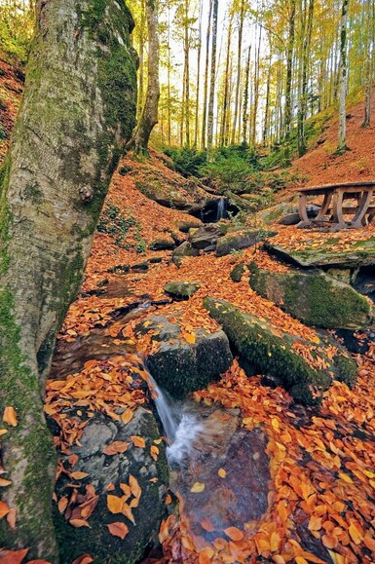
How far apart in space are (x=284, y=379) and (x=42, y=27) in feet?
14.0

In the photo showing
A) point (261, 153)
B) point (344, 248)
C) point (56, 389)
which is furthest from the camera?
point (261, 153)

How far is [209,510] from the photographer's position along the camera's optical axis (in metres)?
2.38

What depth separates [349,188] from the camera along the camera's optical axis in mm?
6786

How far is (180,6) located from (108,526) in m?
30.3

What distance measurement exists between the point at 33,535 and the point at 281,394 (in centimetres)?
304

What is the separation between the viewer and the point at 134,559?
178 cm

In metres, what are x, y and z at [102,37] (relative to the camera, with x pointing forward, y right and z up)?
(2.10, -0.63, 1.81)

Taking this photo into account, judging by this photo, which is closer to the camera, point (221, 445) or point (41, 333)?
point (41, 333)

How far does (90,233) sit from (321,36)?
3194 centimetres

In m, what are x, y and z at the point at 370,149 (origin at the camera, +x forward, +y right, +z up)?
(15.00, 9.57, 6.93)

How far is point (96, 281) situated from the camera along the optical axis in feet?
20.6

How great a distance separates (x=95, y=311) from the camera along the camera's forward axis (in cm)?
454

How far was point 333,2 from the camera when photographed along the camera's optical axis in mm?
22164

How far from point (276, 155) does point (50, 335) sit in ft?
77.2

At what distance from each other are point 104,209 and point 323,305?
7396mm

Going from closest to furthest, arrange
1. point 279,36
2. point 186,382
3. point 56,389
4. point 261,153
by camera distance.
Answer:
point 56,389, point 186,382, point 279,36, point 261,153

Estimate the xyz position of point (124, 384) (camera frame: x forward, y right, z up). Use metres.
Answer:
(2.81, -0.62, -1.00)

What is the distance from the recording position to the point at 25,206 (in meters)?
1.95

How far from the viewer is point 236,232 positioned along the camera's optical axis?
24.9ft

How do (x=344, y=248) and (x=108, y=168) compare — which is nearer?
(x=108, y=168)

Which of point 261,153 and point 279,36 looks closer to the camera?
point 279,36

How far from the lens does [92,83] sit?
208 cm
